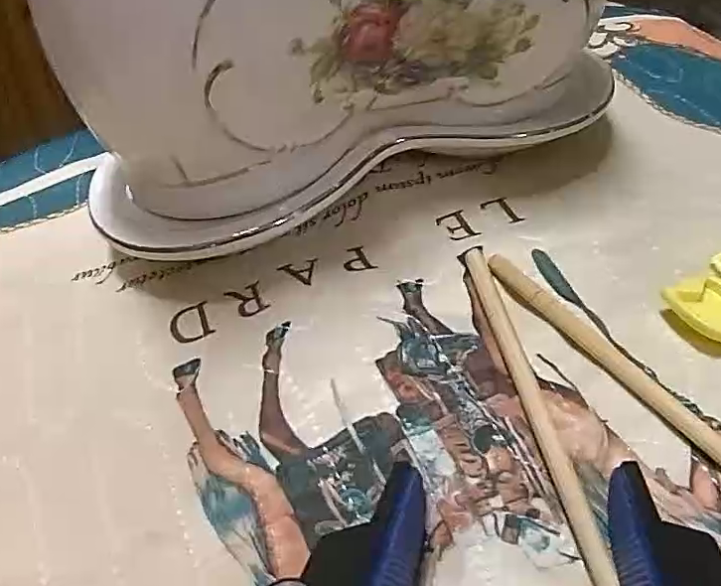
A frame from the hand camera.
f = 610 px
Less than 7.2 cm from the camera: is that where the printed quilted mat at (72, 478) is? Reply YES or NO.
NO.
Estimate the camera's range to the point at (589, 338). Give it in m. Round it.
Approximately 0.14 m.
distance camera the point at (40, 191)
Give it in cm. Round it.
Approximately 23 cm.
